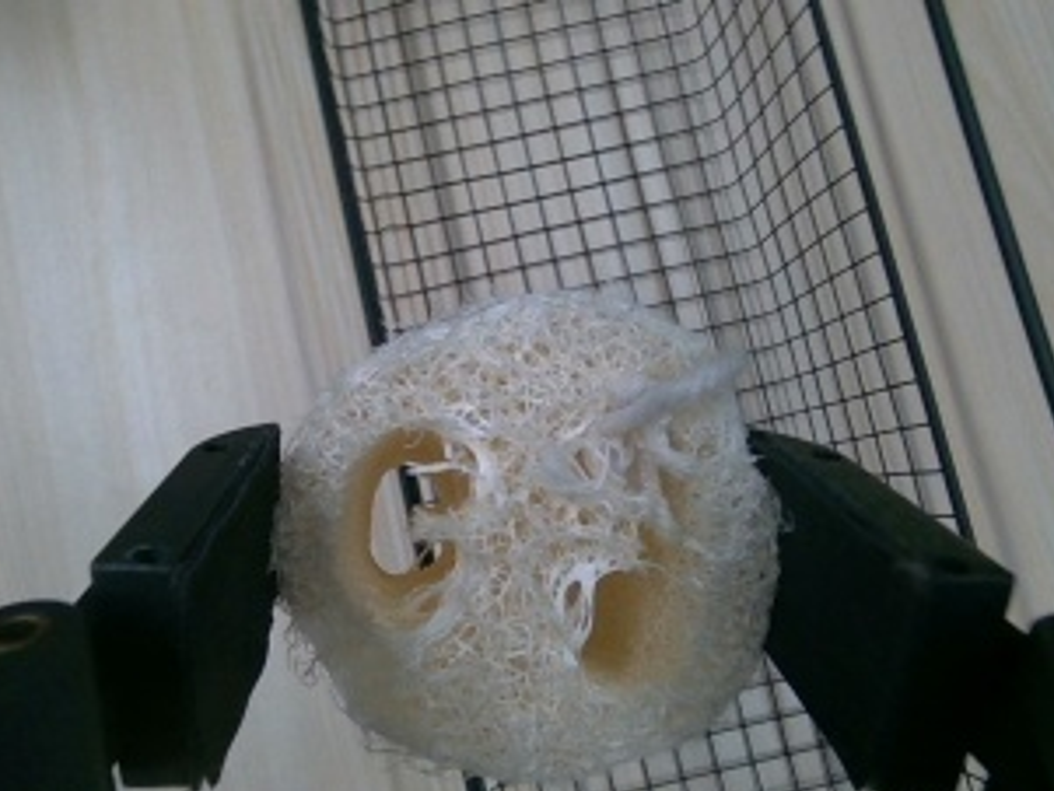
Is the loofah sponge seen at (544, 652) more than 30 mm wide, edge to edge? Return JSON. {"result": true}
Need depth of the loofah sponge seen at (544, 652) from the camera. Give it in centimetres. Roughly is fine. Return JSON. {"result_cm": 8}
